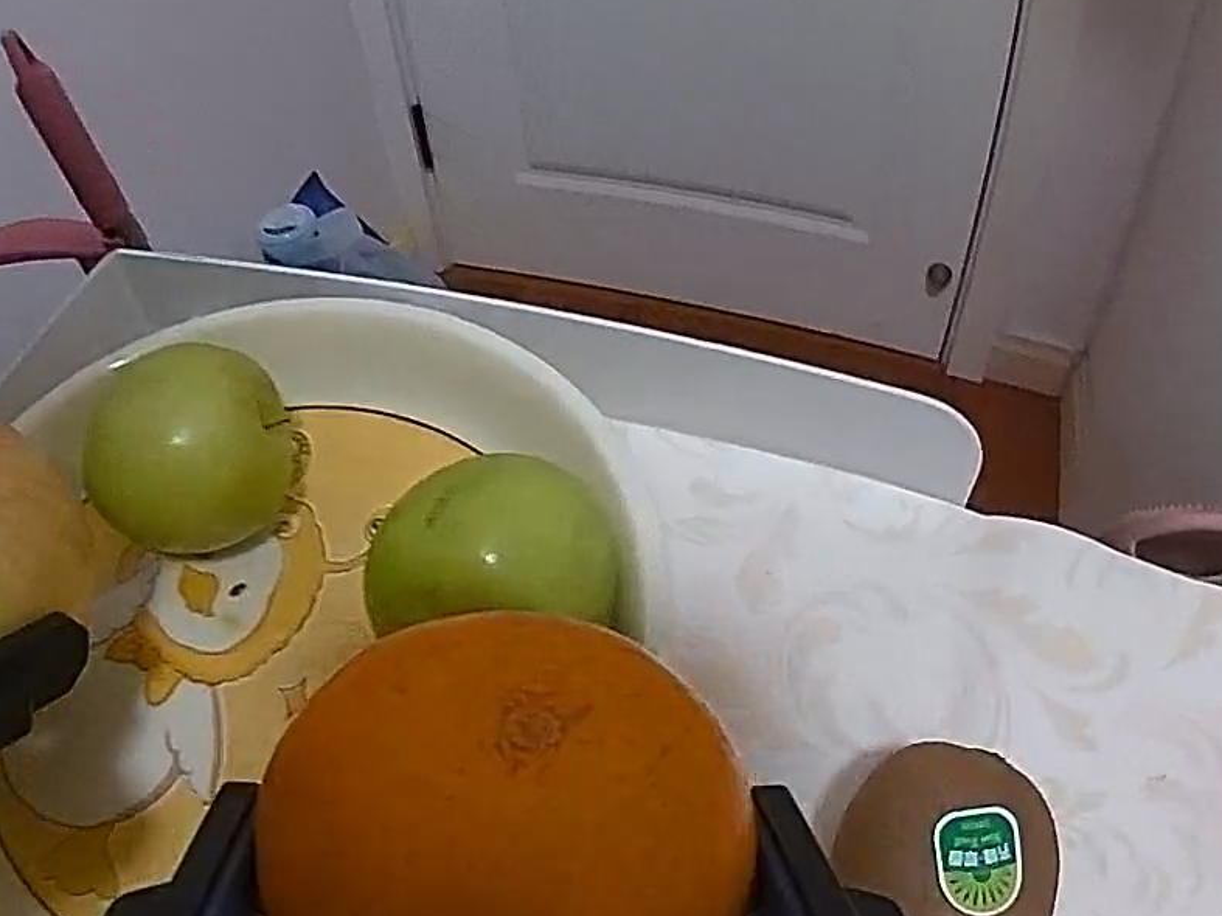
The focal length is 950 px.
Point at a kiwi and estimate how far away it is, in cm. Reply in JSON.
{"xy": [947, 826], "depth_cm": 15.6}
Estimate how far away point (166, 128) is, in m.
0.865
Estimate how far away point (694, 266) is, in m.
1.262
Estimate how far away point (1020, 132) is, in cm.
87.9
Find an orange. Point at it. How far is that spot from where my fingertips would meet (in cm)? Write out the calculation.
Where the fingertips would meet: pixel (506, 828), depth ≈ 12.9 cm
Orange: pixel (499, 826), depth ≈ 8.9 cm
Ahead = object depth - fingertip depth = 8.9 - 12.9 = -4.0 cm
Right of the fingertips ≈ -0.1 cm
Down from the fingertips ≈ -1.2 cm
Total distance = √(ahead² + right² + down²) = √((-4.0)² + (-0.1)² + (-1.2)²) = 4.2 cm
